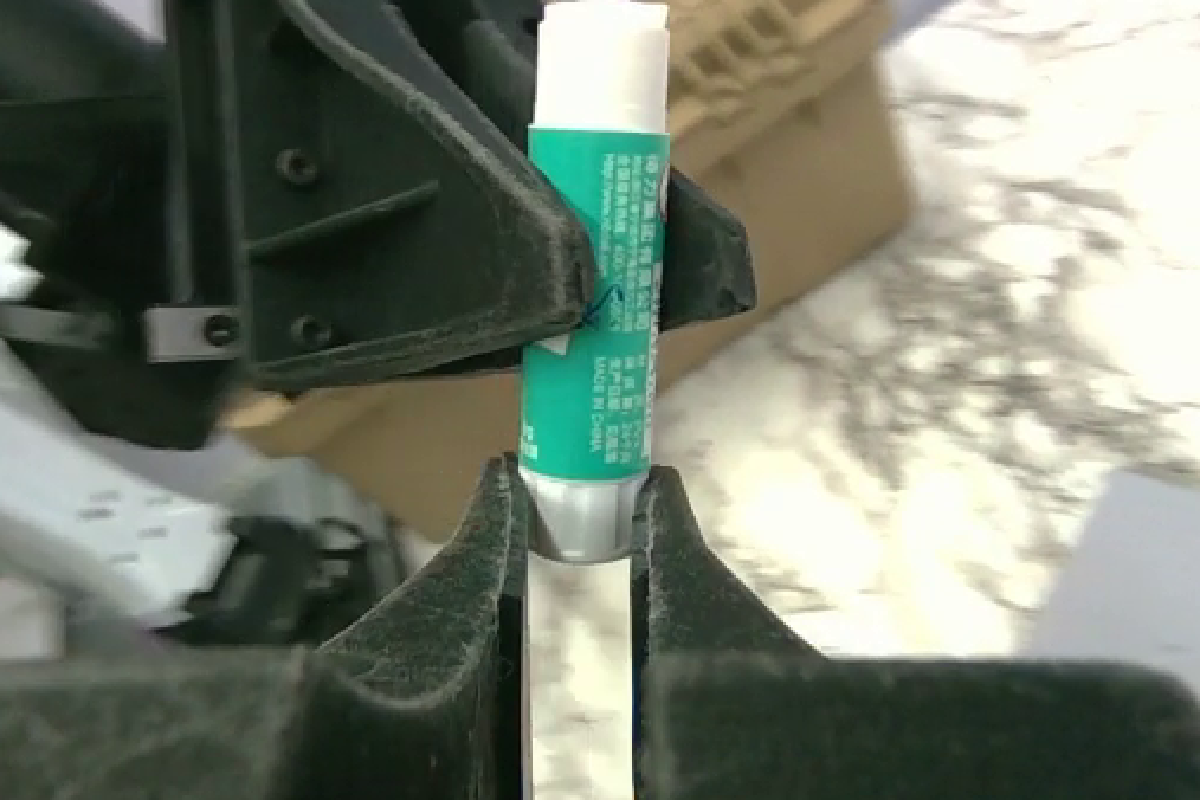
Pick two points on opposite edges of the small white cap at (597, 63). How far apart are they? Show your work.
Actual size: about 1.7 cm
Opposite edges: (538, 61), (666, 67)
Size in pixels = sqrt((666 - 538)^2 + (67 - 61)^2) = 128 px
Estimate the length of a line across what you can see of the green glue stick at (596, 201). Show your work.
Actual size: about 7.4 cm
Opposite edges: (586, 562), (603, 2)
Size in pixels = sqrt((603 - 586)^2 + (562 - 2)^2) = 560 px
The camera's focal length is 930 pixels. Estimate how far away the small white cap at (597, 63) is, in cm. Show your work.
Depth = focal length * actual size / size in pixels = 930 * 1.7 / 128 = 12.4 cm
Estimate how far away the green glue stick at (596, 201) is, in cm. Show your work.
Depth = focal length * actual size / size in pixels = 930 * 7.4 / 560 = 12.3 cm
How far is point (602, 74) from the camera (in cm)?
11.7
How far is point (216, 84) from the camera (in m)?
0.176
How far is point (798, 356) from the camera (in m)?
0.612
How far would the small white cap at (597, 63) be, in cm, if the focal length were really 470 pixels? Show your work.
Depth = focal length * actual size / size in pixels = 470 * 1.7 / 128 = 6.2 cm
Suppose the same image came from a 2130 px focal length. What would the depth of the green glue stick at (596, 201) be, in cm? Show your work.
Depth = focal length * actual size / size in pixels = 2130 * 7.4 / 560 = 28.1 cm
